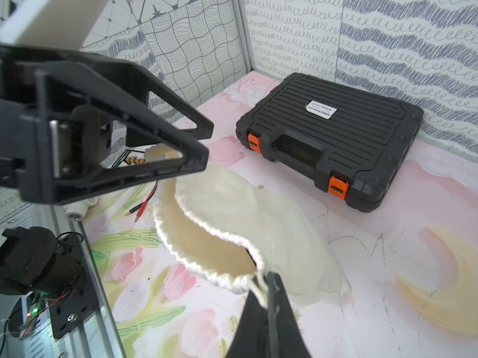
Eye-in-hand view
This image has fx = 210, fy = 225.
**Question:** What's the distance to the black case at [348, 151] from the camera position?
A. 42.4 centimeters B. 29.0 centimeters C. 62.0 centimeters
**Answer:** A.

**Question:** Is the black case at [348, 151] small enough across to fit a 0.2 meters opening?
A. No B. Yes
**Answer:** A.

